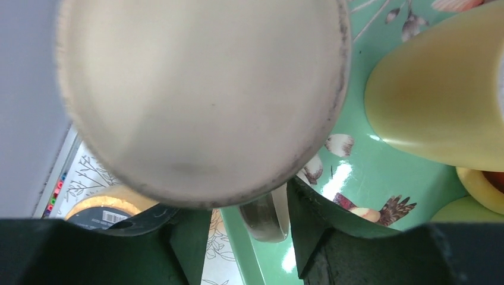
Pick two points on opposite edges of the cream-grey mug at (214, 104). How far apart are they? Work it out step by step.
Real size ≈ 6.7 cm
Edges: (66, 104), (342, 104)
Size in the image = 342 - 66 = 276 px
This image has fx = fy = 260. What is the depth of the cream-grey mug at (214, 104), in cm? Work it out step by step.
Distance = focal length * real size / size in the image = 260 * 6.7 / 276 = 6.3 cm
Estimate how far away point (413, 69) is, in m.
0.120
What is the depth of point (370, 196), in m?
0.192
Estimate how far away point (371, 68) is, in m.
0.180
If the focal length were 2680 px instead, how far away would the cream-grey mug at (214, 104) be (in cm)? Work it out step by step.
Distance = focal length * real size / size in the image = 2680 * 6.7 / 276 = 65.1 cm
